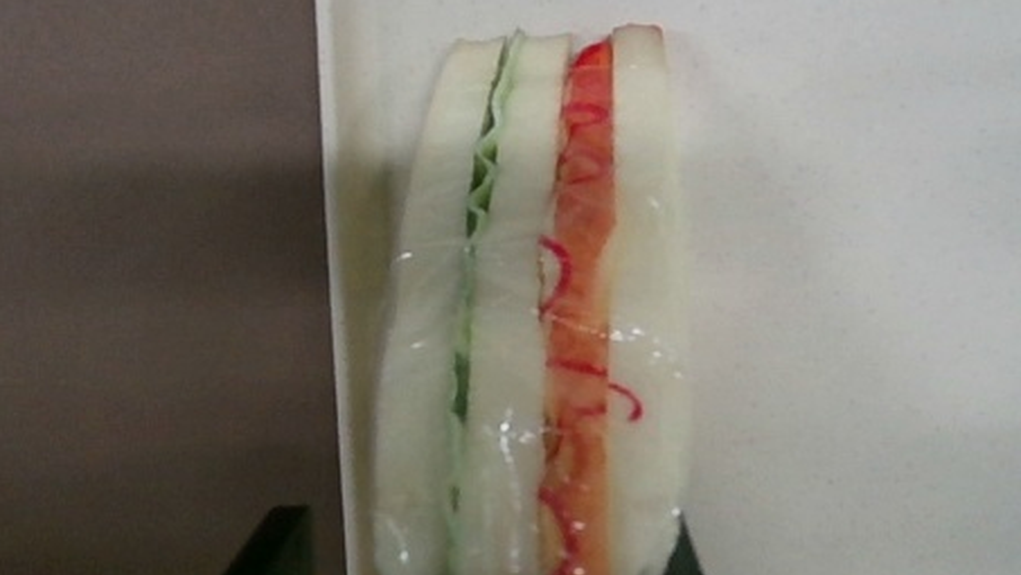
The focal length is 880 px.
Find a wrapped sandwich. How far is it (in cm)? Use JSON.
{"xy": [537, 402], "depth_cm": 14.2}
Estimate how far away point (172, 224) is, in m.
0.208
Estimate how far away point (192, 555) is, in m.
0.222
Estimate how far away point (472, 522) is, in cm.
13.1
